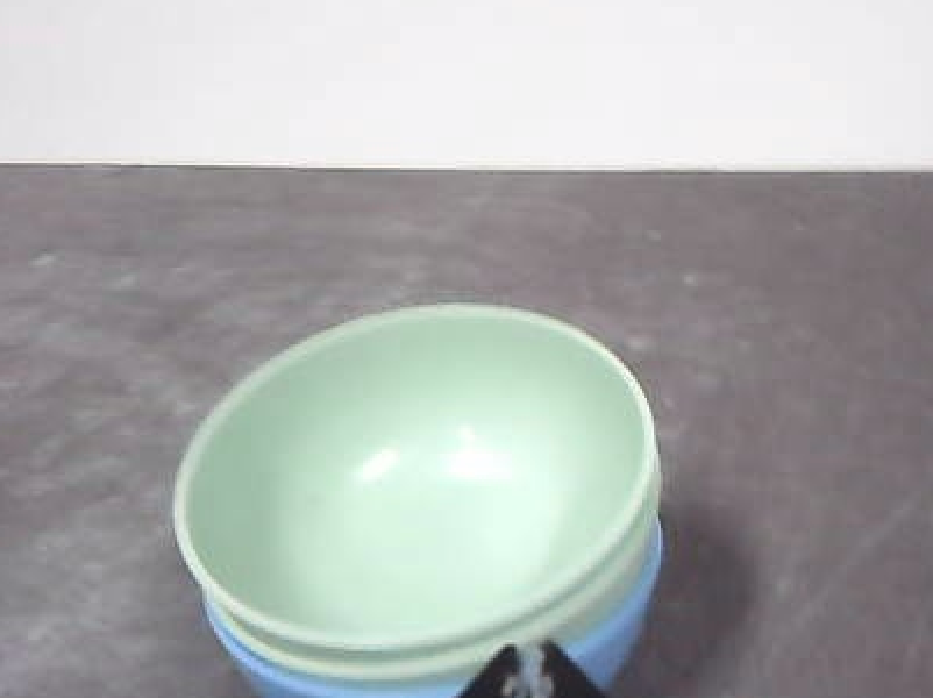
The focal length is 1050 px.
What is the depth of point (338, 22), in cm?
72.2
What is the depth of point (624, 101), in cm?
71.0
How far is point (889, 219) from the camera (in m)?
0.629
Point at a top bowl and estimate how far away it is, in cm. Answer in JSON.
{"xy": [422, 478], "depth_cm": 36.8}
